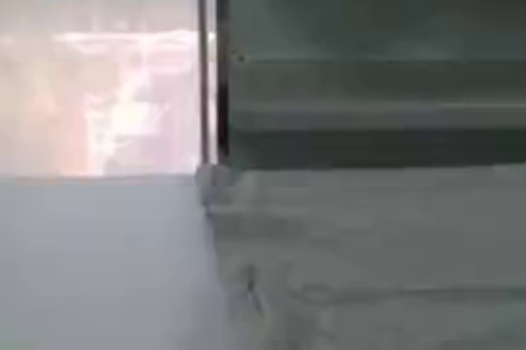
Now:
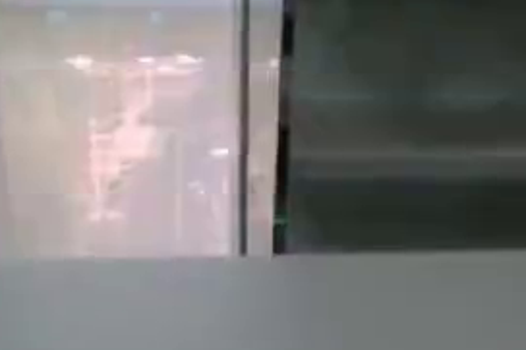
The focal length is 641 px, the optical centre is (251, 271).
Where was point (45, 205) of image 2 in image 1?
[22, 168]
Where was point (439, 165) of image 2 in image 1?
[379, 115]
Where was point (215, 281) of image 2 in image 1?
[110, 189]
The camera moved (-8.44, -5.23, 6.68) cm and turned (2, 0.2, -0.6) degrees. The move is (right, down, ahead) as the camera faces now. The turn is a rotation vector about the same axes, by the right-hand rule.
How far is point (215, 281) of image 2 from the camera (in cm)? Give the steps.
Same point in image 1: (110, 189)
Lens distortion: small
With the camera's turn undone = (110, 189) rotated by (-2, -0.2, 0.6) degrees = (109, 210)
Parallax in x = 109 - 215 = -106 px
Pixels from centre = 109 - 251 = -142 px
Depth = (focal length × move right - pixels from centre × move ahead) / parallax = (641 × (-8.44) - (-142) × 6.68) / (-106) = (-5410.04 - (-948.56)) / (-106) = -4461.48 / (-106) = 42.1 cm
